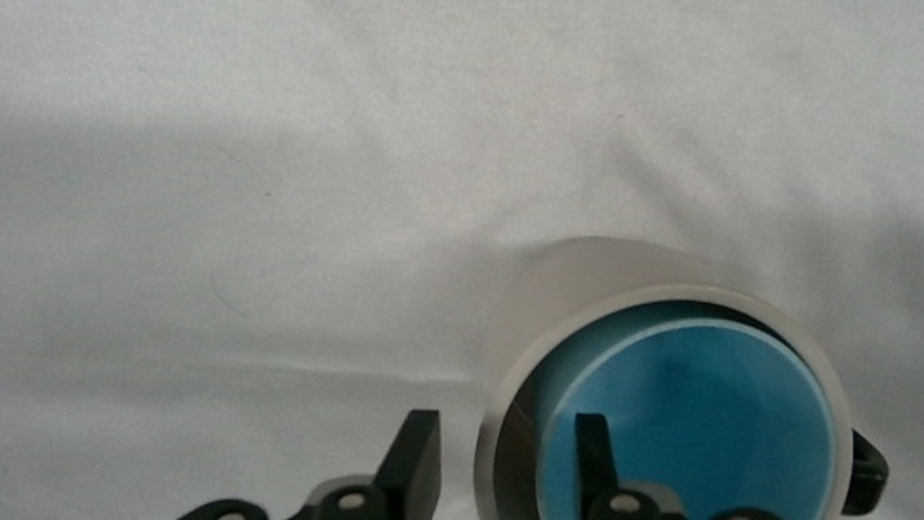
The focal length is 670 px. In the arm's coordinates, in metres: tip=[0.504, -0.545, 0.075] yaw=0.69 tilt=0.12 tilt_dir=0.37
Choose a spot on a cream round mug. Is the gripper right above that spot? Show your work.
Cream round mug: pixel (560, 311)
Going straight down, the gripper lands at: (505, 468)
Gap right in the image ≈ 0.016 m
Gap up in the image ≈ 0.036 m
Image right, in the arm's axes = (cos(yaw), sin(yaw)) = (cos(0.69), sin(0.69)) = (0.771, 0.637)
Image up, in the arm's axes = (-sin(yaw), cos(yaw)) = (-0.637, 0.771)
Move = gap right · image right + gap up · image up = 0.016 · (0.771, 0.637) + 0.036 · (-0.637, 0.771) = (-0.011, 0.038) m
New position = tip + move = (0.504, -0.545) + (-0.011, 0.038) = (0.493, -0.507) m
Length of the move = √((-0.011)² + 0.038²) = 0.040 m
Lined up (within 0.02 m)? 0.040 ≥ 0.02, so no
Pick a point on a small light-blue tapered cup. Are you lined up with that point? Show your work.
Small light-blue tapered cup: pixel (691, 425)
Going straight down, the gripper lands at: (505, 468)
Gap right in the image ≈ 0.062 m
Gap up in the image ≈ -0.013 m, ignoring height (the point only appears above the landing spot because of the viewpoint)
Image right, in the arm's axes = (cos(yaw), sin(yaw)) = (cos(0.69), sin(0.69)) = (0.771, 0.637)
Image up, in the arm's axes = (-sin(yaw), cos(yaw)) = (-0.637, 0.771)
Move = gap right · image right + gap up · image up = 0.062 · (0.771, 0.637) + (-0.013) · (-0.637, 0.771) = (0.056, 0.029) m
New position = tip + move = (0.504, -0.545) + (0.056, 0.029) = (0.560, -0.516) m
Length of the move = √(0.056² + 0.029²) = 0.063 m
Lined up (within 0.02 m)? 0.063 ≥ 0.02, so no
